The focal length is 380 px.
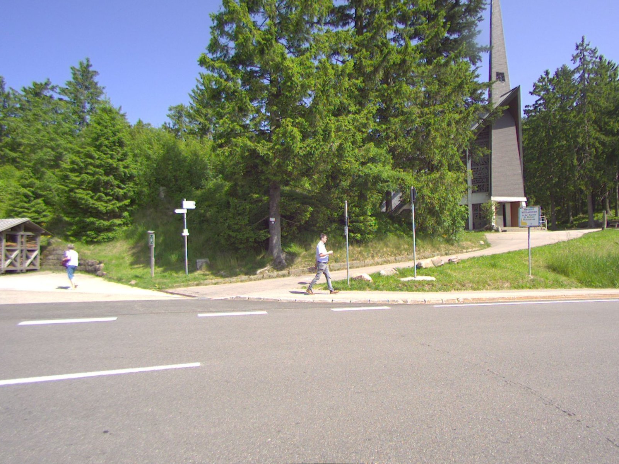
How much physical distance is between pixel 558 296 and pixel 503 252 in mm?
6678

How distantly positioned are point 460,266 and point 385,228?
6714mm

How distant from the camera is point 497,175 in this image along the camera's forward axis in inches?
1423

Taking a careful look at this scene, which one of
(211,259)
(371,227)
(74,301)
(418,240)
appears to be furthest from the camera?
(418,240)

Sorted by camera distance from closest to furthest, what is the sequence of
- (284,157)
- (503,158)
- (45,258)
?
(284,157)
(45,258)
(503,158)

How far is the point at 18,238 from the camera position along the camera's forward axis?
21.5 m

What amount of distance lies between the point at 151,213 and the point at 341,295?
56.9ft

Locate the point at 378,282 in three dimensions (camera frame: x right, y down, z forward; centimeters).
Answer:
(237, 166, 1292)

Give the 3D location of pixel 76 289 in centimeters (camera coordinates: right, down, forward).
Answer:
(-851, 201, 1434)

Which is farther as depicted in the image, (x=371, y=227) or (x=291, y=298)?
(x=371, y=227)

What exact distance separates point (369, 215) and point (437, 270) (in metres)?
6.29

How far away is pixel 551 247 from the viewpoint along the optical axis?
19.0 metres

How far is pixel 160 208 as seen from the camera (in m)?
23.6

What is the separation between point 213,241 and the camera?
20208mm

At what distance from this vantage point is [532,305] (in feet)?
30.7

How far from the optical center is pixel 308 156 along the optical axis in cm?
1437

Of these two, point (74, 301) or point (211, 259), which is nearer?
point (74, 301)

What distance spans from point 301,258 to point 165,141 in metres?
13.9

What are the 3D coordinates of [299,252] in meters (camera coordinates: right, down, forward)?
(-0.45, 0.93, 18.12)

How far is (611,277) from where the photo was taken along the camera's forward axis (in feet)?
50.2

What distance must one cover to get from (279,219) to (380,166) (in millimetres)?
5418

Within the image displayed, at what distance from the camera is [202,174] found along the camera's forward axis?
26.3 meters

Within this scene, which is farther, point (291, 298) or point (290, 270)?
point (290, 270)
